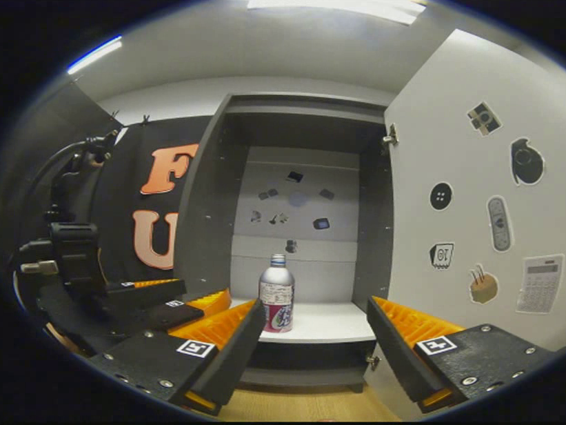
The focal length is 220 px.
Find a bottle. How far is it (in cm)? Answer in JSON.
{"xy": [276, 279], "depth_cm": 37.7}
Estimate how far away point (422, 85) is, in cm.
28.7
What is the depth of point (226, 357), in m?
0.069
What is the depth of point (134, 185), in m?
0.836
